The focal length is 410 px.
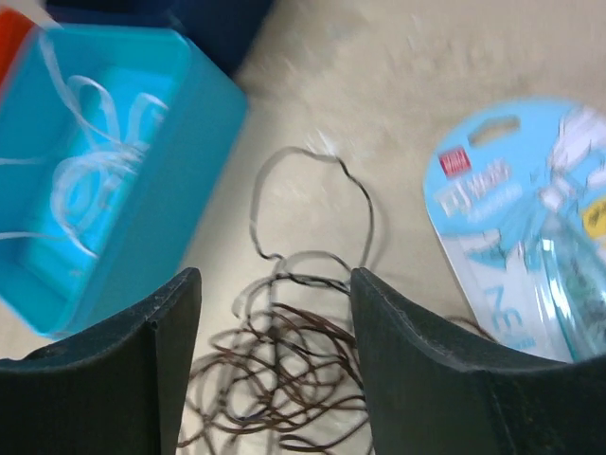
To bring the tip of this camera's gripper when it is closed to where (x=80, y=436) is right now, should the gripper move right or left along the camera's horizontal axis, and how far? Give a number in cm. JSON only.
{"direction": "left", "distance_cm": 2.4}

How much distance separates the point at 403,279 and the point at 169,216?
13.5 cm

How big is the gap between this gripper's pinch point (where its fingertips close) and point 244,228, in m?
0.098

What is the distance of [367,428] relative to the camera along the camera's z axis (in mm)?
183

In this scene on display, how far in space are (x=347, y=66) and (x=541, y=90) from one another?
0.334 feet

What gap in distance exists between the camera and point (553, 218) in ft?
0.536

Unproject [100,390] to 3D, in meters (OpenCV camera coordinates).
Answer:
(-0.033, 0.027, 0.065)

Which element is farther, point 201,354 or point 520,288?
point 201,354

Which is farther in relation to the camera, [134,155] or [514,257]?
[134,155]

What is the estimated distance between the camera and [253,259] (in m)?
0.234

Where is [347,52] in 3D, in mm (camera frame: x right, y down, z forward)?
(26, -103, 247)

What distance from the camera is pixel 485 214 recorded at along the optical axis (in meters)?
0.186

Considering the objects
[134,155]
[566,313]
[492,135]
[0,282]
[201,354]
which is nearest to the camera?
[566,313]

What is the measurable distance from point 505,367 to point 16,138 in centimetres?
37.3

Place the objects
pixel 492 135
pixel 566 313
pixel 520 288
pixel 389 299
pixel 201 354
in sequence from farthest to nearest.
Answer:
pixel 201 354 > pixel 492 135 > pixel 520 288 > pixel 566 313 > pixel 389 299

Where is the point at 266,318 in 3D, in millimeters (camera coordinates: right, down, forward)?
(-20, 49, 220)

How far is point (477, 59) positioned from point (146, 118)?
226mm

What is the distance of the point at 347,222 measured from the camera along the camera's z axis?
21.6 centimetres

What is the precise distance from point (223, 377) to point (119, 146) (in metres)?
0.196

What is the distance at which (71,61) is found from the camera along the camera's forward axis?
324 mm

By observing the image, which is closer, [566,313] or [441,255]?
[566,313]

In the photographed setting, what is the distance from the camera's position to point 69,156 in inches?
13.34

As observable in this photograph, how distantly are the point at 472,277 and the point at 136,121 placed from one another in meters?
0.259

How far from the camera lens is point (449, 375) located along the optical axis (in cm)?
6.5

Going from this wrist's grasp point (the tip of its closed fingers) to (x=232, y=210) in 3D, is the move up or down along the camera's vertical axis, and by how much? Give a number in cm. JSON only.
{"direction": "up", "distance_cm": 2.8}

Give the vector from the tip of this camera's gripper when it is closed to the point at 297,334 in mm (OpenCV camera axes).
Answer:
(7, 37, 61)

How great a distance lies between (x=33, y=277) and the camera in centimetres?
30.7
